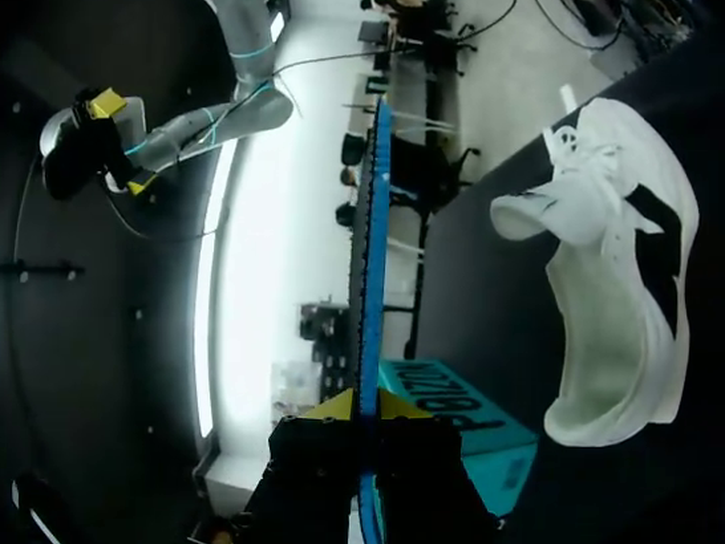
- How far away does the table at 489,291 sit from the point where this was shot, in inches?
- Its depth is about 17 inches.
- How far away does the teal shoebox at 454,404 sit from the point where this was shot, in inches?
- Its depth is about 14 inches.
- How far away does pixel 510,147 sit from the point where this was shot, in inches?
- Its depth is about 63 inches.
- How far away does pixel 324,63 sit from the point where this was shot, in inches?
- Its depth is about 125 inches.
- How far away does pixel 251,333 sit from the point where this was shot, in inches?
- Its depth is about 121 inches.
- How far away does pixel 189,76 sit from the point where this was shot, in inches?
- Its depth is about 97 inches.
